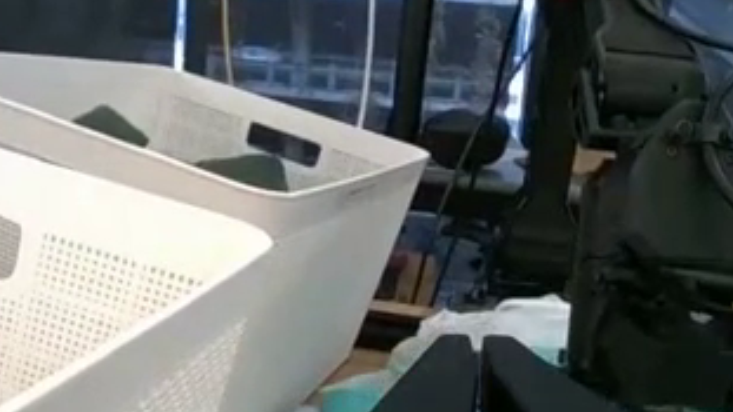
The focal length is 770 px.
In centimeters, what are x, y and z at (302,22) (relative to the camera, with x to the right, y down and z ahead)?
(-22.6, -65.8, 278.5)

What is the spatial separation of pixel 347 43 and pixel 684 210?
8.235 ft

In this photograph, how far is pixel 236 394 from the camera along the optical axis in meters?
0.462

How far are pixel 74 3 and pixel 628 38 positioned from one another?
281.0cm

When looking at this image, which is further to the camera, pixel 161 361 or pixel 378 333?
pixel 378 333

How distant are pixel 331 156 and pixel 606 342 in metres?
0.403

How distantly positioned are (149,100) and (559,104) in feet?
1.350

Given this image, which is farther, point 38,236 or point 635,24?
point 635,24

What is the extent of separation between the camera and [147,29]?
2.843 m

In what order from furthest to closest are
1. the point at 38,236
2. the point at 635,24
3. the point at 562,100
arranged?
the point at 562,100, the point at 635,24, the point at 38,236

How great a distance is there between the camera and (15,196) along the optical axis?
312 mm

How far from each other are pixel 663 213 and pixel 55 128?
309 mm

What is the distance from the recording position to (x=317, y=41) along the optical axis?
278.8cm

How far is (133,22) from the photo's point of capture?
9.336 feet

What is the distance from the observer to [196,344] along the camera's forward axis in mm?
226

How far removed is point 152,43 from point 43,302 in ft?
8.841

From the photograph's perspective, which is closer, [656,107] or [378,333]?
[656,107]

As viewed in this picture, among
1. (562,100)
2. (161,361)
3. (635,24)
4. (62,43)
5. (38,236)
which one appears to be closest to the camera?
(161,361)

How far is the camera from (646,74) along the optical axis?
397 millimetres

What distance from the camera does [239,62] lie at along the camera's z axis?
2.830 metres

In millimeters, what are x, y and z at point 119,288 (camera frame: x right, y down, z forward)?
(-97, 33, 302)

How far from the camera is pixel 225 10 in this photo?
2794mm

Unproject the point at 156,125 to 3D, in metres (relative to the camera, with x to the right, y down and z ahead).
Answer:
(-0.215, -0.082, 0.796)
